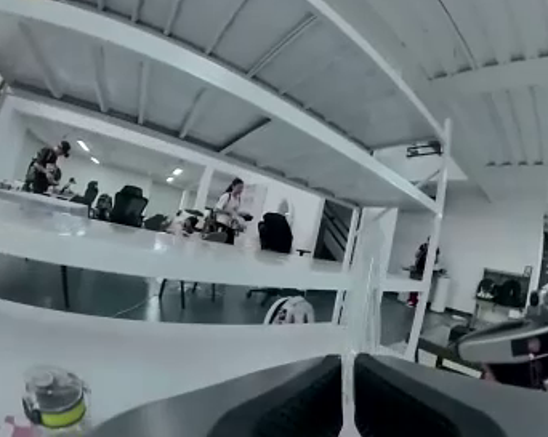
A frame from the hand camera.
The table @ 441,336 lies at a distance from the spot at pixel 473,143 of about 281 centimetres.
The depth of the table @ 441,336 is 124 centimetres.
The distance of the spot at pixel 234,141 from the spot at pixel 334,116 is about 70 centimetres.
